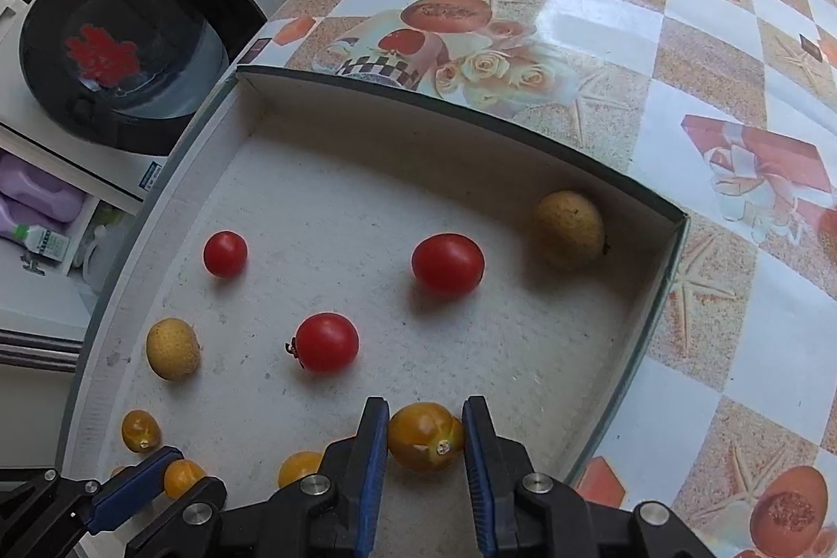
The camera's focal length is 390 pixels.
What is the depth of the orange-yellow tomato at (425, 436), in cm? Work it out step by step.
True span ≈ 2.2 cm
Edges: (425, 401), (425, 472)
Apparent span = 472 − 401 = 71 px
Distance = focal length × true span / apparent span = 390 × 2.2 / 71 = 12.1 cm
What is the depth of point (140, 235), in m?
0.155
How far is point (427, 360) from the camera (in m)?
0.137
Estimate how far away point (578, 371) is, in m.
0.125
